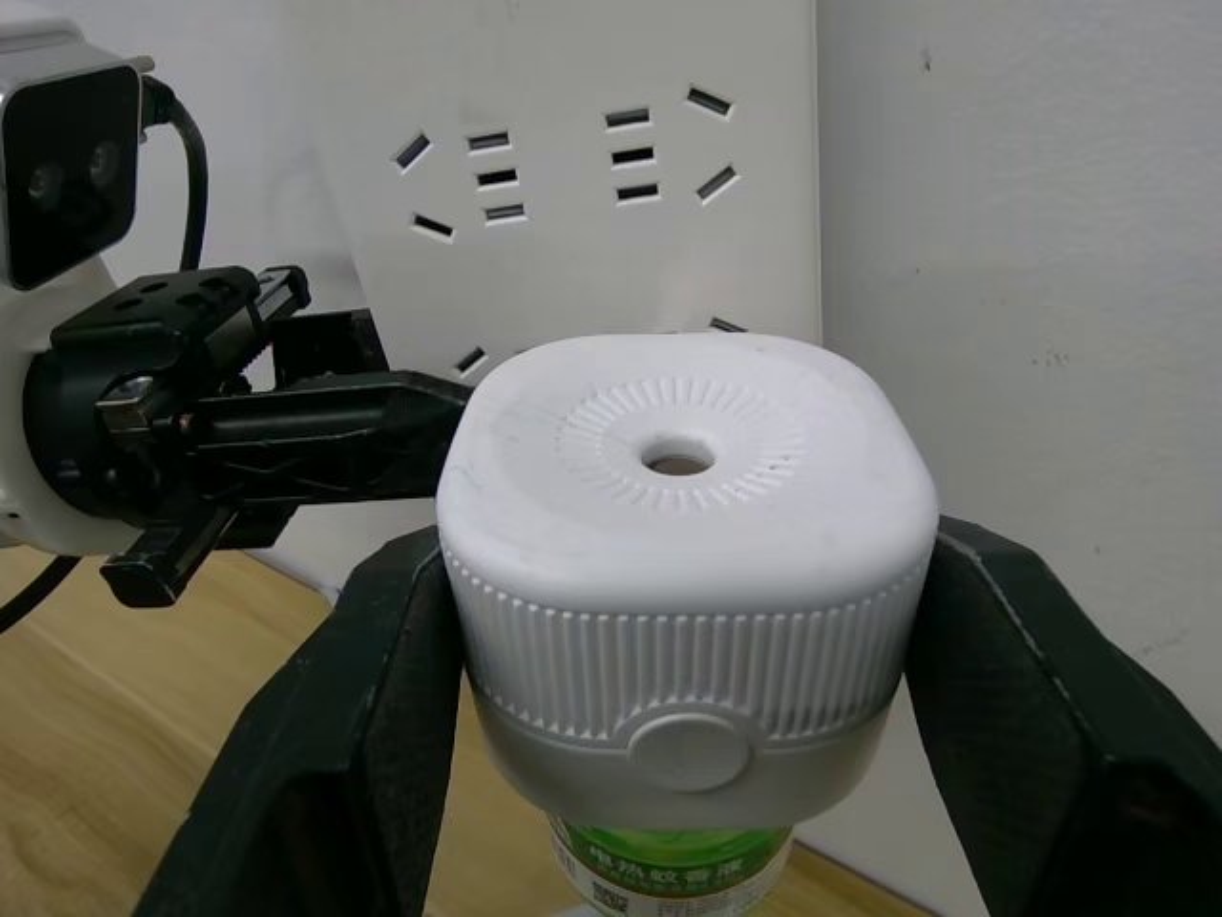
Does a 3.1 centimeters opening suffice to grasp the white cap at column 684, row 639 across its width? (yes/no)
No.
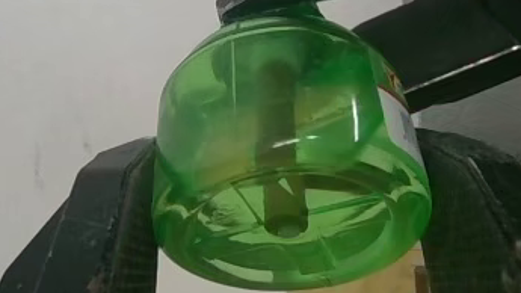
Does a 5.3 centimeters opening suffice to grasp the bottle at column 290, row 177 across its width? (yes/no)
Yes.
